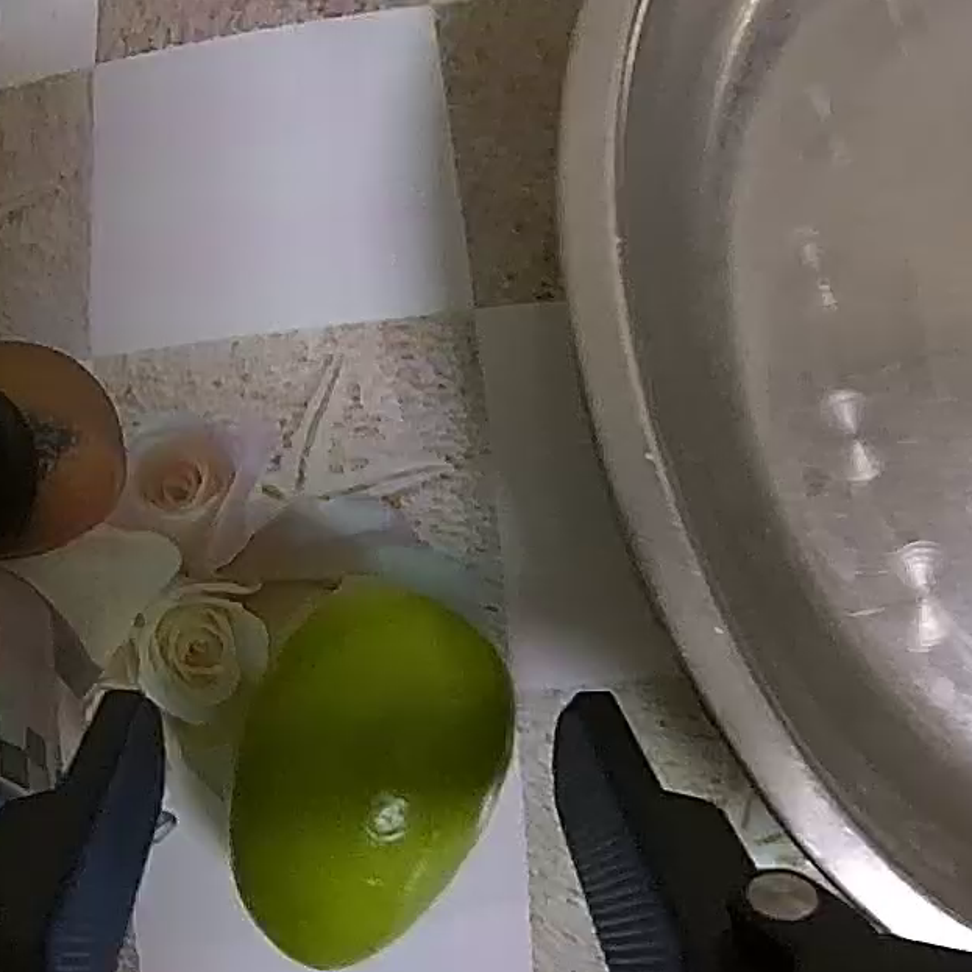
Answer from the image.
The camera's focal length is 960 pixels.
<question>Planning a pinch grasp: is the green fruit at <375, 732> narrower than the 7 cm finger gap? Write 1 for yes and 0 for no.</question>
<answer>1</answer>
